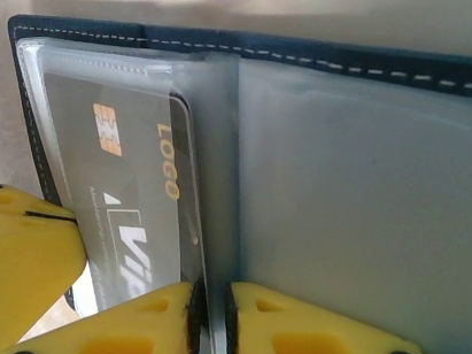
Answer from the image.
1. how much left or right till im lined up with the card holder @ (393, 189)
2.6 centimeters right
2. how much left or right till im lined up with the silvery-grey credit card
1.9 centimeters left
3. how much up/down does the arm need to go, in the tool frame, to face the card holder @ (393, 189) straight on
3.6 centimeters up
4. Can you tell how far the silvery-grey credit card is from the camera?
9.7 centimeters
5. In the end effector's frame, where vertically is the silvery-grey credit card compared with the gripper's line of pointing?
2.8 centimeters up
